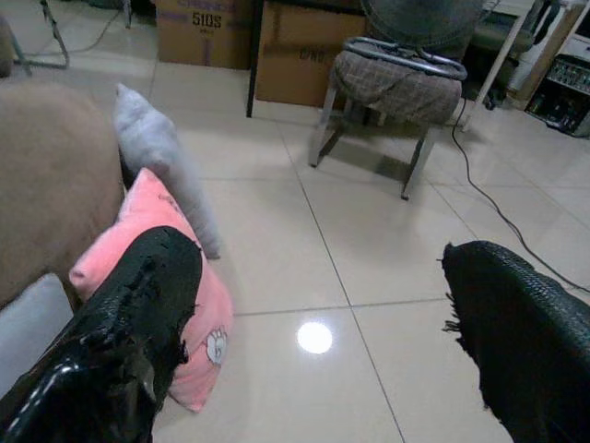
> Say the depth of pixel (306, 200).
47.7 inches
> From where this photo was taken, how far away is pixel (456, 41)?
48.3 inches
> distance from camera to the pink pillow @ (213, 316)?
26.9 inches
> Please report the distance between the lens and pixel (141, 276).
2.8 inches
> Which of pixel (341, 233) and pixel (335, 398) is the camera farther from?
Pixel (341, 233)
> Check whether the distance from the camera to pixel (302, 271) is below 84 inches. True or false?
True
